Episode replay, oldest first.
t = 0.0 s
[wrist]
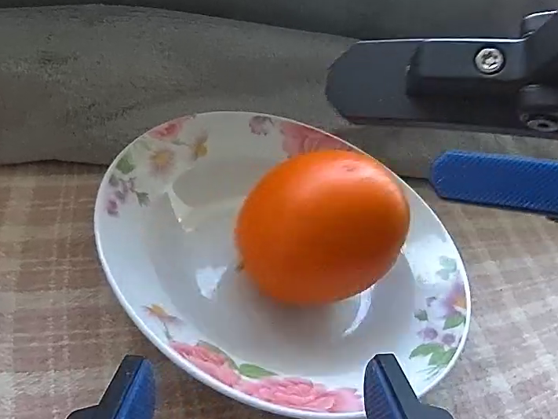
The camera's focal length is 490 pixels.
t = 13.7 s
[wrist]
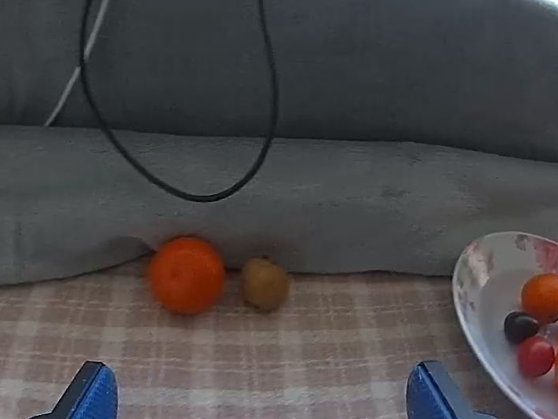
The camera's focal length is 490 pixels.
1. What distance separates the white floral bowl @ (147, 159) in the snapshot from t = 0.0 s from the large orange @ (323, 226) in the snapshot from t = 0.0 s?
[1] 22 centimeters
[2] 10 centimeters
[2]
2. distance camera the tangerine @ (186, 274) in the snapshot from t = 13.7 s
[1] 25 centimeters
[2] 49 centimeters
[1]
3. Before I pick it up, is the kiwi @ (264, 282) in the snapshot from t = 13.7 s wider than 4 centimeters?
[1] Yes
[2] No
[2]
